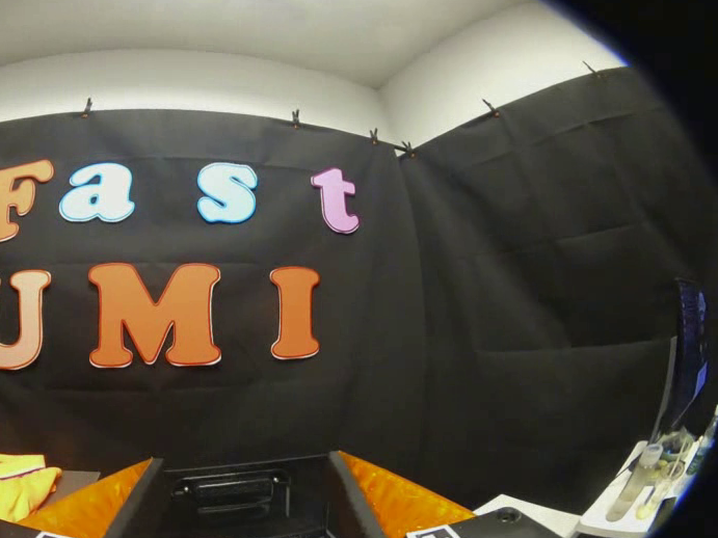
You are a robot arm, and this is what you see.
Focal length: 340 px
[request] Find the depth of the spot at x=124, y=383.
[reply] Roughly 664 mm from the viewpoint.
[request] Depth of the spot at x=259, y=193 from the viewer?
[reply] Around 1069 mm.
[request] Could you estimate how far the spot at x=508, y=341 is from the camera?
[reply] Close to 1064 mm.
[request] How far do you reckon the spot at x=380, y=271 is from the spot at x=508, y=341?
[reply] roughly 558 mm
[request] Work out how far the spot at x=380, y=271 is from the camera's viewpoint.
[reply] Approximately 1261 mm.
